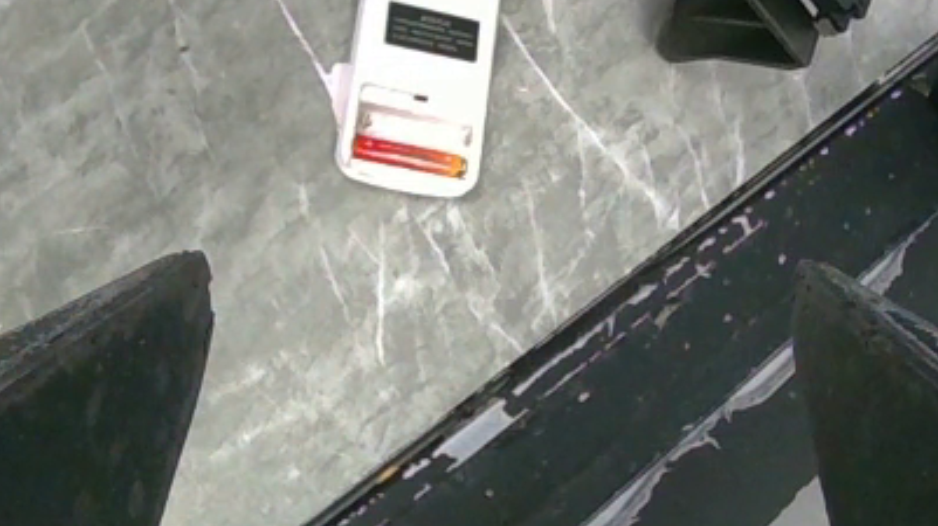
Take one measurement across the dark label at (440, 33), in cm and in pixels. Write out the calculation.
Actual span: about 3.6 cm
Endpoints: (385, 22), (477, 41)
Span in pixels = sqrt((477 - 385)^2 + (41 - 22)^2) = 94 px
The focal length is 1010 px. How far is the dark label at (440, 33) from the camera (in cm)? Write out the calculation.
Distance from the camera = focal length * actual span / span in pixels = 1010 * 3.6 / 94 = 38.7 cm
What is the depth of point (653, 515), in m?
0.408
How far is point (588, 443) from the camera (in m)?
0.406
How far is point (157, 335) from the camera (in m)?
0.129
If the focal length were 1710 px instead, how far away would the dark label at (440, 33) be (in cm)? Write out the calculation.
Distance from the camera = focal length * actual span / span in pixels = 1710 * 3.6 / 94 = 65.5 cm
